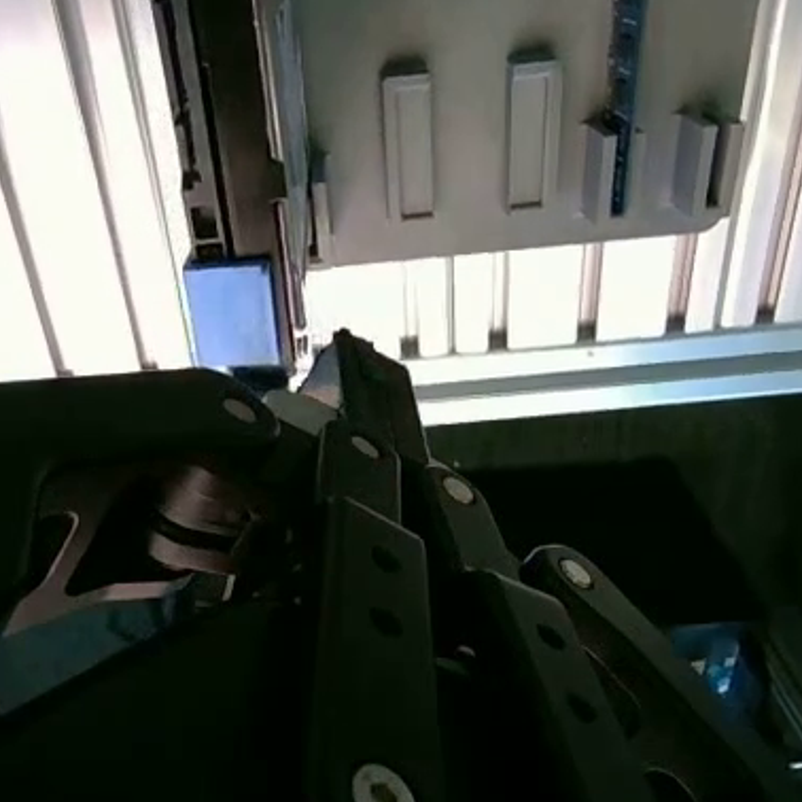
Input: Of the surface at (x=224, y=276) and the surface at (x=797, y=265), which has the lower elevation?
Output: The surface at (x=797, y=265).
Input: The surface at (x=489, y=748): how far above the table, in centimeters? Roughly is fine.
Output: 29 centimeters.
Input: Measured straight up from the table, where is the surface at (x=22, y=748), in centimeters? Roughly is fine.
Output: 30 centimeters.
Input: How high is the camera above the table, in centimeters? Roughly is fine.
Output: 34 centimeters.
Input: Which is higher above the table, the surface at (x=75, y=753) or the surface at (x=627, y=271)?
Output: The surface at (x=75, y=753).
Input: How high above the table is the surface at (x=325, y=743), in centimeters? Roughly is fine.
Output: 30 centimeters.
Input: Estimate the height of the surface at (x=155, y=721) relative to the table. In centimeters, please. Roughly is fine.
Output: 30 centimeters.
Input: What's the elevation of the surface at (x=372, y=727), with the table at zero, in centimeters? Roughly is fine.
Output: 29 centimeters.
